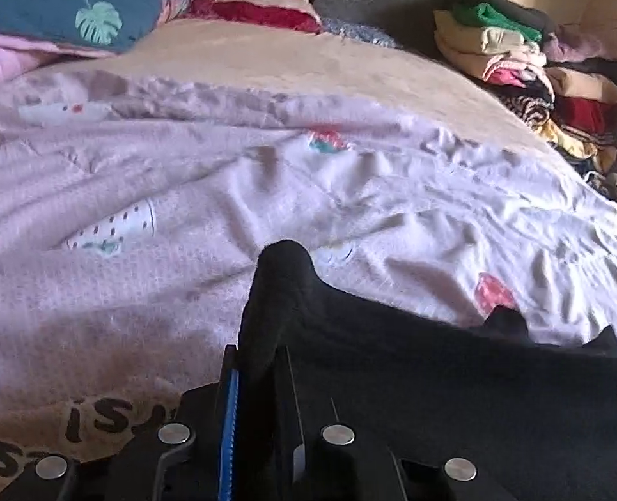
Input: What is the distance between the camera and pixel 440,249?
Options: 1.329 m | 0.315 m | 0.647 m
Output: 0.315 m
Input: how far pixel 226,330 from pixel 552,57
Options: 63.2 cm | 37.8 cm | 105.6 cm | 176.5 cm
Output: 176.5 cm
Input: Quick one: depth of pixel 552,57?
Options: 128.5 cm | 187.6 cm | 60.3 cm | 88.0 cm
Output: 128.5 cm
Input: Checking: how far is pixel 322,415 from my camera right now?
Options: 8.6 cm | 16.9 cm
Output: 8.6 cm
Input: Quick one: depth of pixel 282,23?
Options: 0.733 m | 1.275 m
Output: 1.275 m
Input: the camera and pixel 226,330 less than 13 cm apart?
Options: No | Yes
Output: No
